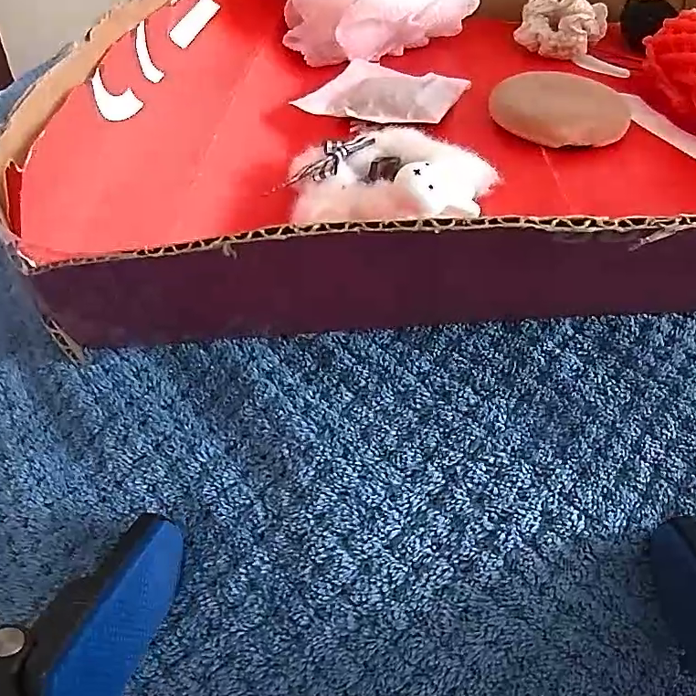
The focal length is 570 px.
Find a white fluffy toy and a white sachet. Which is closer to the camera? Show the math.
White fluffy toy: pixel (395, 181), depth ≈ 14.2 cm
White sachet: pixel (386, 94), depth ≈ 20.3 cm
Depths: 14.2 < 20.3
Closer to the camera: white fluffy toy
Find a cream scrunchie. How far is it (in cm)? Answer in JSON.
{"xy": [564, 21], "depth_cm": 23.5}
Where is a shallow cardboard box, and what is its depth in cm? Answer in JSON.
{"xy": [510, 272], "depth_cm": 11.5}
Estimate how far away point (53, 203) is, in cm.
11.3
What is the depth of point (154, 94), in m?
0.174
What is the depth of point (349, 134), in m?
0.193
